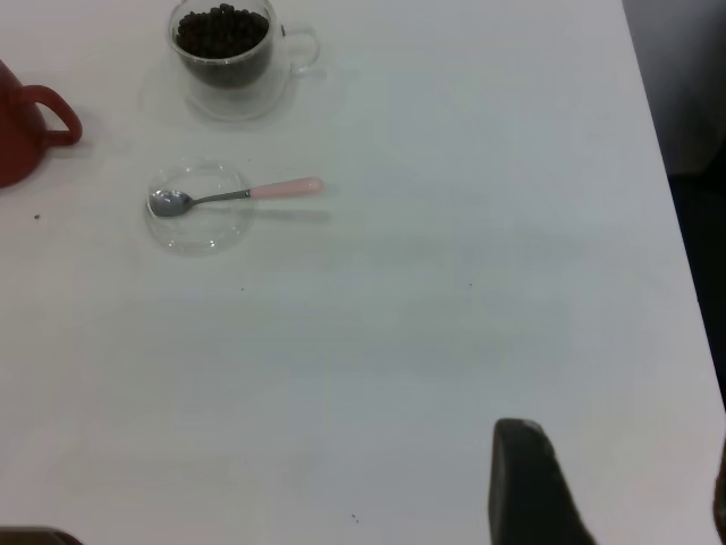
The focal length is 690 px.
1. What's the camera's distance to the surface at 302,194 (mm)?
569 mm.
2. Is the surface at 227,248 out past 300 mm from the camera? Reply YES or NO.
YES.
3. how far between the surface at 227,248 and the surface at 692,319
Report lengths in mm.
352 mm.
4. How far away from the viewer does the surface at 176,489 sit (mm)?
457 mm.
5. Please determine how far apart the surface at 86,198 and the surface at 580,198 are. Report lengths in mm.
403 mm.
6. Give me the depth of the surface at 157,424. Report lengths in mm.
479 mm.
